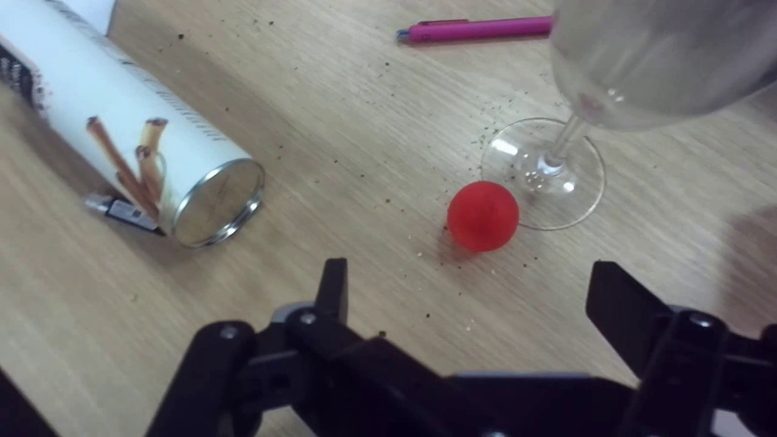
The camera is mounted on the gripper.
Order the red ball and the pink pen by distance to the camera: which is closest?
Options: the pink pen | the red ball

the red ball

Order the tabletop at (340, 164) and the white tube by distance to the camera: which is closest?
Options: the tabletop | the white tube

the white tube

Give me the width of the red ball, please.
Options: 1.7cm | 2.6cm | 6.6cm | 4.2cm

4.2cm

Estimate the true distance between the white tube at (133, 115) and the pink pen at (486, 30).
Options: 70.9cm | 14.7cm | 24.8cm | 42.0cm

24.8cm

